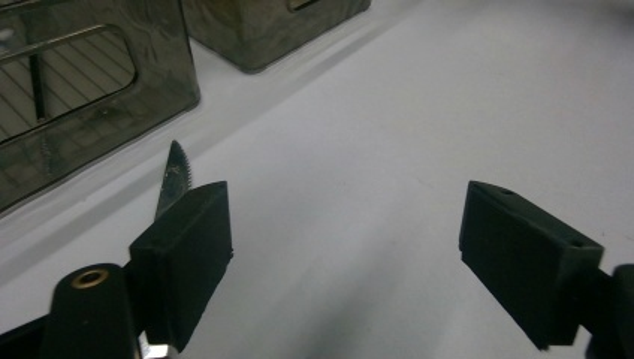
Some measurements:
Is the serrated blade at (x=177, y=174) at less than 0.09 metres from the camera? Return a boolean.
false
Is the spot at pixel (x=558, y=183) at less than 0.08 metres from the camera? Return a boolean.
false
Is the spot at pixel (x=169, y=86) at less than 0.07 metres from the camera? Return a boolean.
false
Is the spot at pixel (x=174, y=97) at less than 0.096 metres from the camera? Return a boolean.
false
